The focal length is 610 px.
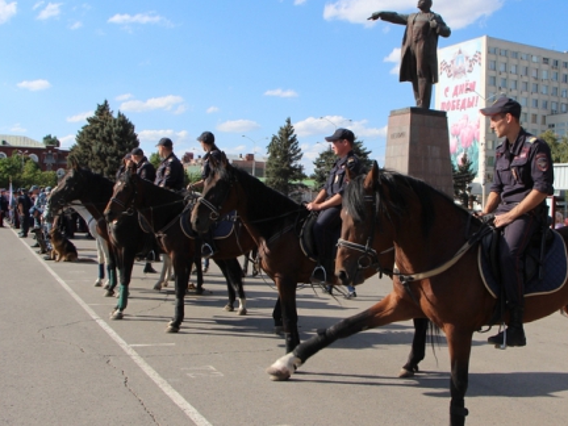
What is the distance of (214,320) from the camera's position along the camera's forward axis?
383 inches

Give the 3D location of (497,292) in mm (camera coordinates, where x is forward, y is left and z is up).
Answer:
(4532, -1622, -605)

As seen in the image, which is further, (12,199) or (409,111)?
(12,199)

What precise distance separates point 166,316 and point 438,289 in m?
6.23

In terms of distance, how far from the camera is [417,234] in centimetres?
460

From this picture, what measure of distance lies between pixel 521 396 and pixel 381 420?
1.68 m

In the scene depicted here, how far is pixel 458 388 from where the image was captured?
4275mm

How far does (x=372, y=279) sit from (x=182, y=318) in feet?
28.5

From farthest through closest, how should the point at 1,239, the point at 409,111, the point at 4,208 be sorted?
the point at 4,208
the point at 1,239
the point at 409,111

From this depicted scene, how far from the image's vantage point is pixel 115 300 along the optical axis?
1134 centimetres

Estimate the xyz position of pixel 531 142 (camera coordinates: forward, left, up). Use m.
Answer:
(4.78, -2.00, 0.57)

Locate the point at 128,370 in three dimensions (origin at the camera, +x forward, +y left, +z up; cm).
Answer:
(653, 161, -163)

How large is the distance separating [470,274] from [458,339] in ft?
1.62

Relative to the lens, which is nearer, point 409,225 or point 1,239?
point 409,225

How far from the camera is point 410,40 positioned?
17905mm

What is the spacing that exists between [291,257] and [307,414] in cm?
239

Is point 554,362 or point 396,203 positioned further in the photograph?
point 554,362

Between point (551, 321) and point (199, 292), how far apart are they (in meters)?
6.88

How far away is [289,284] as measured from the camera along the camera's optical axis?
715 cm

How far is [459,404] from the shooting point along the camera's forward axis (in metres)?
4.21

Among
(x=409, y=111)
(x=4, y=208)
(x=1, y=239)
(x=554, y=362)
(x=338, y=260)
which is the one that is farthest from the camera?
(x=4, y=208)

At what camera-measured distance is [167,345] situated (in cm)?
776

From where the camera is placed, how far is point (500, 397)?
580cm
